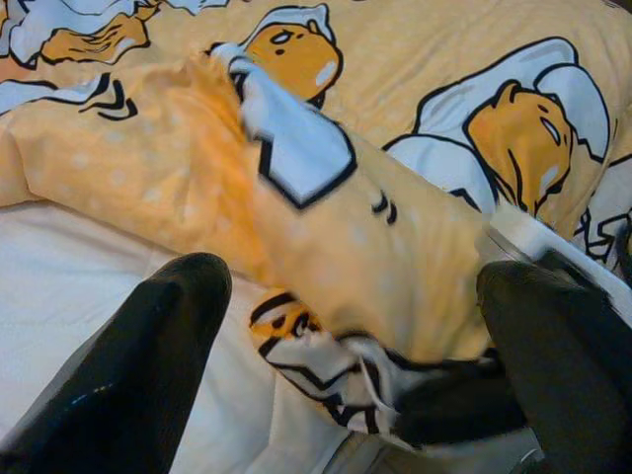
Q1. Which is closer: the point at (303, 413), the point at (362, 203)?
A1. point at (362, 203)

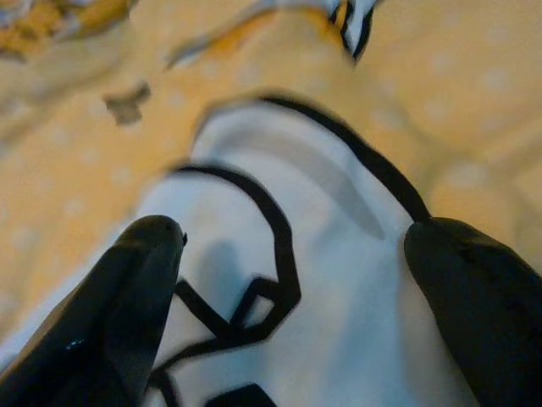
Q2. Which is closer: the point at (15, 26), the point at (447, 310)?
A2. point at (447, 310)

